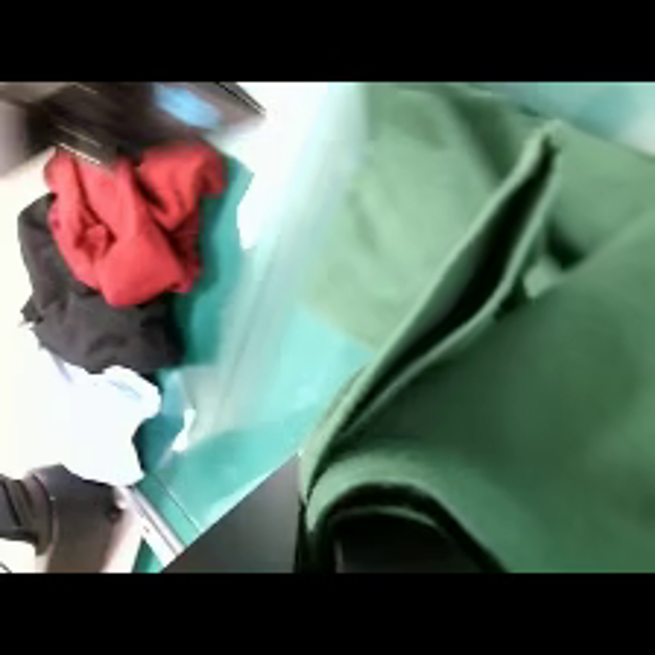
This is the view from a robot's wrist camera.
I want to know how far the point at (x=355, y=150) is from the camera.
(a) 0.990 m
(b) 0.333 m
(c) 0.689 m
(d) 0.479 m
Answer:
d
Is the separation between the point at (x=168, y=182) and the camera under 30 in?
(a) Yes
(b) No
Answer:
a
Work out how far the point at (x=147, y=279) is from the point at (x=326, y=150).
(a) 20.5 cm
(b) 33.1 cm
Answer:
a
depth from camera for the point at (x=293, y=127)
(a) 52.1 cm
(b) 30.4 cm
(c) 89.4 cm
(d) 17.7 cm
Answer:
a
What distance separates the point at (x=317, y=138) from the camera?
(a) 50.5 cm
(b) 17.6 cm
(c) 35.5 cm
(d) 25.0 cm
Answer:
a
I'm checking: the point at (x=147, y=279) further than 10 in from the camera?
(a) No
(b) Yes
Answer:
b
